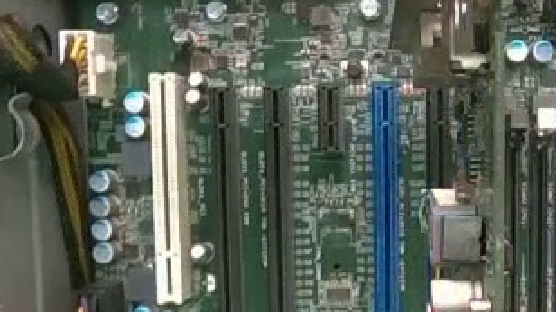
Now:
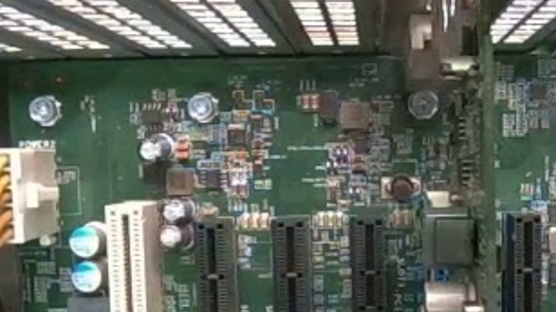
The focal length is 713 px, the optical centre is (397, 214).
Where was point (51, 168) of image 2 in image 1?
[111, 51]
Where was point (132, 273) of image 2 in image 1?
[167, 121]
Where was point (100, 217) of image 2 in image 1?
[144, 86]
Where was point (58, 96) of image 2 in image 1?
[116, 3]
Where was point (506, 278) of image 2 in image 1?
[428, 133]
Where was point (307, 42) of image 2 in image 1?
out of view
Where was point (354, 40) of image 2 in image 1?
out of view
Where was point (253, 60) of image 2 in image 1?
out of view
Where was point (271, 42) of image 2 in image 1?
out of view
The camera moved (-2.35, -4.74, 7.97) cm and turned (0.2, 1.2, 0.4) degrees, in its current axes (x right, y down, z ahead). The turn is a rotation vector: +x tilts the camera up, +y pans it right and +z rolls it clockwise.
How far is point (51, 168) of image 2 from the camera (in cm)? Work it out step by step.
Match in image 1: (111, 51)
Lens distortion: small
Without the rotation = (111, 51) rotated by (-0.2, -1.2, -0.4) degrees = (93, 54)
Parallax in y = 54 - 168 = -114 px
Pixels from centre = 54 - 214 = -160 px
Depth = (focal length * move down - pixels from centre * move ahead) / parallax = (713 * (-4.74) - (-160) * 7.97) / (-114) = (-3379.62 - (-1275.2)) / (-114) = -2104.42 / (-114) = 18.5 cm
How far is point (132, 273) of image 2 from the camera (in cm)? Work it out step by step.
Match in image 1: (167, 121)
Lens distortion: small
Without the rotation = (167, 121) rotated by (-0.2, -1.2, -0.4) degrees = (150, 125)
Parallax in y = 125 - 273 = -148 px
Pixels from centre = 125 - 214 = -89 px
Depth = (focal length * move down - pixels from centre * move ahead) / parallax = (713 * (-4.74) - (-89) * 7.97) / (-148) = (-3379.62 - (-709.33)) / (-148) = -2670.29 / (-148) = 18.0 cm
